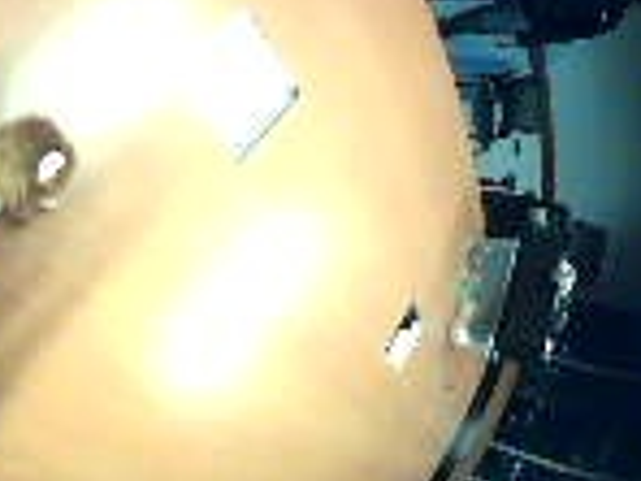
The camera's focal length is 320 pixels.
Which one is more in the foreground, the spot at pixel [513, 179] or the spot at pixel [171, 110]? the spot at pixel [171, 110]
Does the camera see the spot at pixel [67, 344] from a shorter distance than the spot at pixel [465, 158]? yes
What's the z-distance of the spot at pixel [136, 36] from the camera? A rough figure will do. 276 mm
Which one is closer up, the spot at pixel [521, 283] or the spot at pixel [292, 405]? the spot at pixel [292, 405]
